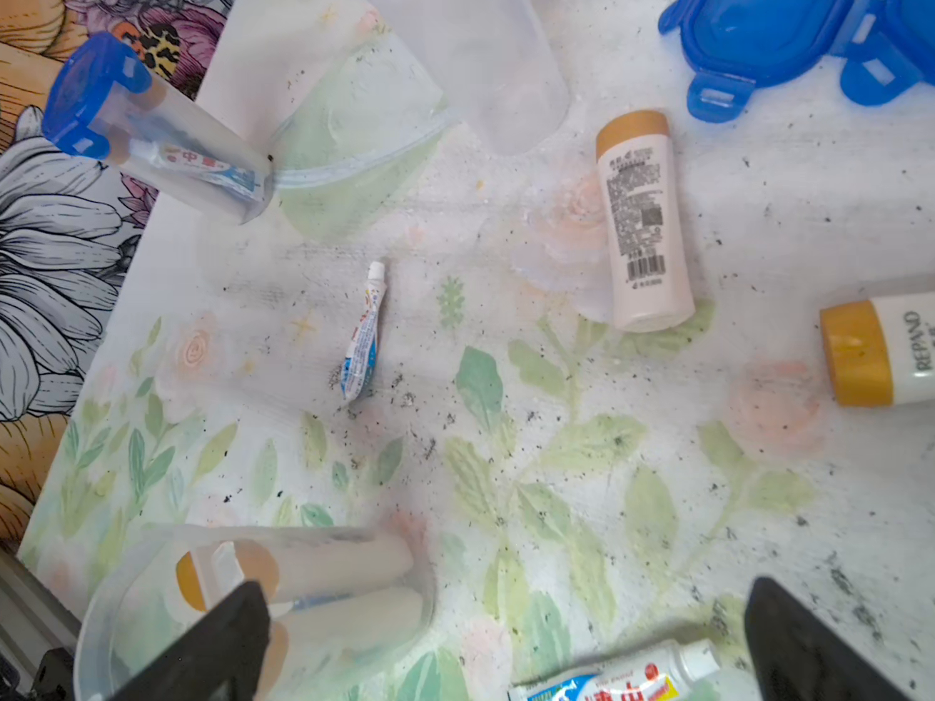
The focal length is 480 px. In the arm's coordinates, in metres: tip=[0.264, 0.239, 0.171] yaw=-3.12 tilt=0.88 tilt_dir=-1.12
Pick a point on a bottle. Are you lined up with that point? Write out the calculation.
Bottle: pixel (652, 290)
Spot straight below the gripper: (658, 539)
Offset right in the image ≈ 0.012 m
Offset up in the image ≈ 0.110 m
Image right, in the arm's axes = (cos(yaw), sin(yaw)) = (cos(-3.12), sin(-3.12)) = (-1.000, -0.022)
Image up, in the arm's axes = (-sin(yaw), cos(yaw)) = (0.022, -1.000)
Move = offset right × image right + offset up × image up = 0.012 × (-1.000, -0.022) + 0.110 × (0.022, -1.000) = (-0.010, -0.110) m
New position = tip + move = (0.264, 0.239) + (-0.010, -0.110) = (0.254, 0.129) m
Distance to move = √((-0.010)² + (-0.110)²) = 0.110 m
Lined up (within 0.02 m)? 0.110 ≥ 0.02, so no
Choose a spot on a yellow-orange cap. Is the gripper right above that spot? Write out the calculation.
Yellow-orange cap: pixel (851, 329)
Spot straight below the gripper: (658, 539)
Offset right in the image ≈ 0.091 m
Offset up in the image ≈ 0.082 m
Image right, in the arm's axes = (cos(yaw), sin(yaw)) = (cos(-3.12), sin(-3.12)) = (-1.000, -0.022)
Image up, in the arm's axes = (-sin(yaw), cos(yaw)) = (0.022, -1.000)
Move = offset right × image right + offset up × image up = 0.091 × (-1.000, -0.022) + 0.082 × (0.022, -1.000) = (-0.089, -0.084) m
New position = tip + move = (0.264, 0.239) + (-0.089, -0.084) = (0.175, 0.155) m
Distance to move = √((-0.089)² + (-0.084)²) = 0.122 m
Lined up (within 0.02 m)? 0.122 ≥ 0.02, so no
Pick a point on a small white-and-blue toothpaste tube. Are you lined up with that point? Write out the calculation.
Small white-and-blue toothpaste tube: pixel (361, 355)
Spot straight below the gripper: (658, 539)
Offset right in the image ≈ -0.185 m
Offset up in the image ≈ 0.103 m
Image right, in the arm's axes = (cos(yaw), sin(yaw)) = (cos(-3.12), sin(-3.12)) = (-1.000, -0.022)
Image up, in the arm's axes = (-sin(yaw), cos(yaw)) = (0.022, -1.000)
Move = offset right × image right + offset up × image up = -0.185 × (-1.000, -0.022) + 0.103 × (0.022, -1.000) = (0.187, -0.099) m
New position = tip + move = (0.264, 0.239) + (0.187, -0.099) = (0.451, 0.140) m
Distance to move = √(0.187² + (-0.099)²) = 0.212 m
Lined up (within 0.02 m)? 0.212 ≥ 0.02, so no
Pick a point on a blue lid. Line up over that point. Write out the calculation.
Blue lid: pixel (104, 64)
Spot straight below the gripper: (658, 539)
Offset right in the image ≈ -0.318 m
Offset up in the image ≈ 0.280 m
Image right, in the arm's axes = (cos(yaw), sin(yaw)) = (cos(-3.12), sin(-3.12)) = (-1.000, -0.022)
Image up, in the arm's axes = (-sin(yaw), cos(yaw)) = (0.022, -1.000)
Move = offset right × image right + offset up × image up = -0.318 × (-1.000, -0.022) + 0.280 × (0.022, -1.000) = (0.324, -0.273) m
New position = tip + move = (0.264, 0.239) + (0.324, -0.273) = (0.588, -0.034) m
Distance to move = √(0.324² + (-0.273)²) = 0.424 m
Lined up before moving (within 0.02 m)? 0.424 ≥ 0.02, so no
